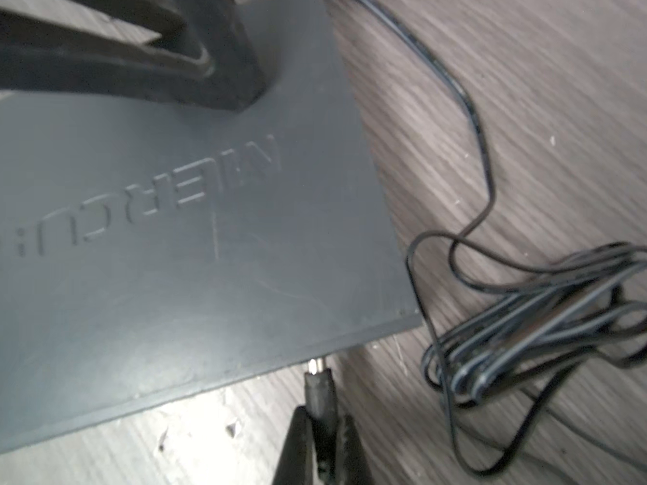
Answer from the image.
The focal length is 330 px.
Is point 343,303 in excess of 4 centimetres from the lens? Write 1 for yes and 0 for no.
1

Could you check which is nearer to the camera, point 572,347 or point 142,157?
Looks like point 572,347.

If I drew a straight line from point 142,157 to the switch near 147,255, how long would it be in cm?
They're about 3.1 centimetres apart.

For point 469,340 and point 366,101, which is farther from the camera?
It would be point 366,101.

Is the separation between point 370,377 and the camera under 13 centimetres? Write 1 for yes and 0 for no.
1

